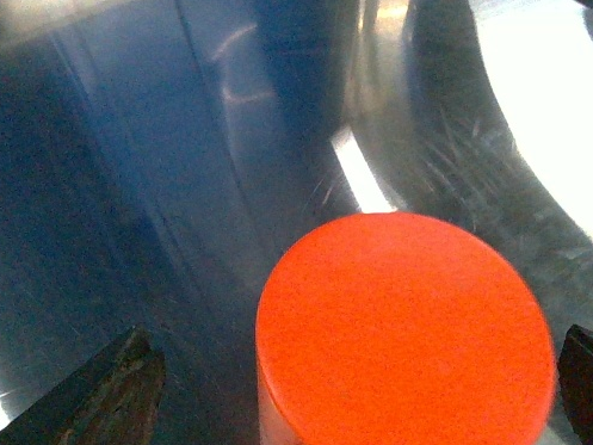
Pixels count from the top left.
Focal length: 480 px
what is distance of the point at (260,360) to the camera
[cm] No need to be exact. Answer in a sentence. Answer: The distance between the lens and the point at (260,360) is 7 cm.
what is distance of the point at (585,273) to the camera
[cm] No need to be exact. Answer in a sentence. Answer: The distance between the lens and the point at (585,273) is 18 cm.
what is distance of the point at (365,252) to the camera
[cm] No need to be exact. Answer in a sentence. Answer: The distance between the lens and the point at (365,252) is 8 cm.
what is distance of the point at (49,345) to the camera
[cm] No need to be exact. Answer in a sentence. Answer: The distance between the lens and the point at (49,345) is 16 cm.
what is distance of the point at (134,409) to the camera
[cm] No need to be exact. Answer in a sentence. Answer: The distance between the lens and the point at (134,409) is 8 cm.
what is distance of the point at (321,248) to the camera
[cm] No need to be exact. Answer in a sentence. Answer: The distance between the lens and the point at (321,248) is 8 cm.
